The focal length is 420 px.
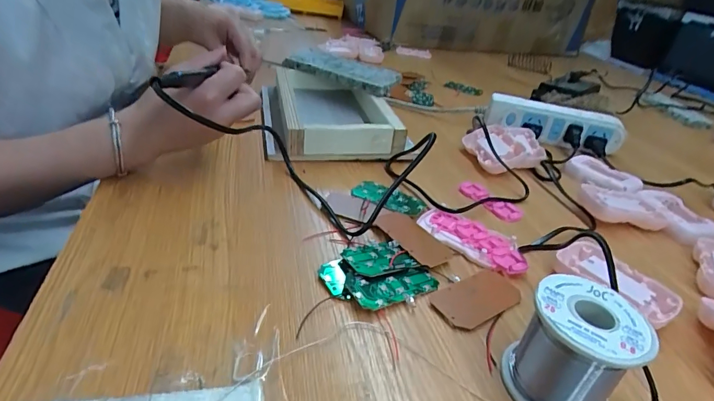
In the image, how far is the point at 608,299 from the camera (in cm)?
24.4

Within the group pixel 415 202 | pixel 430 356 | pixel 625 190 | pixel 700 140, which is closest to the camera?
pixel 430 356

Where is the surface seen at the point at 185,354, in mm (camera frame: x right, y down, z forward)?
(-101, 91, 248)

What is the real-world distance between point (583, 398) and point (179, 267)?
0.900ft

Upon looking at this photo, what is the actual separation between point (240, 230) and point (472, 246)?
0.671 feet

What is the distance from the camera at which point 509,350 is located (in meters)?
0.28

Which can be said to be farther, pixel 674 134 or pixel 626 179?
pixel 674 134

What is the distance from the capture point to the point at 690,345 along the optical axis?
0.31 m

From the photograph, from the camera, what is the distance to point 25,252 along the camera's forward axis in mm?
501

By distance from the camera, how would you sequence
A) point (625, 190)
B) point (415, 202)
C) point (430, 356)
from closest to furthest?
point (430, 356), point (415, 202), point (625, 190)

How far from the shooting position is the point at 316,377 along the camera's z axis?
0.810 ft

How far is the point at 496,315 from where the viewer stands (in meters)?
0.31

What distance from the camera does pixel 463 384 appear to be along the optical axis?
0.26m

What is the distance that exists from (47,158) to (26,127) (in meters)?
0.09

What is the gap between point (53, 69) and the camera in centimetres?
41.7

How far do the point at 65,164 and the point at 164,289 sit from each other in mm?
184

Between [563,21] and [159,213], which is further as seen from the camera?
[563,21]

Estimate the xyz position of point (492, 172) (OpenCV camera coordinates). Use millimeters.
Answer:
(168, -35, 520)

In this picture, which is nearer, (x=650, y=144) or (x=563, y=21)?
(x=650, y=144)

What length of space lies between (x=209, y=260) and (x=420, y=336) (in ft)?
0.55

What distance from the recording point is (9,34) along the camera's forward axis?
372mm

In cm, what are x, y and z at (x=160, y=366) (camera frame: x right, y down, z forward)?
(-11.3, 9.6, 24.2)

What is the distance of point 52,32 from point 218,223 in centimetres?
25.5
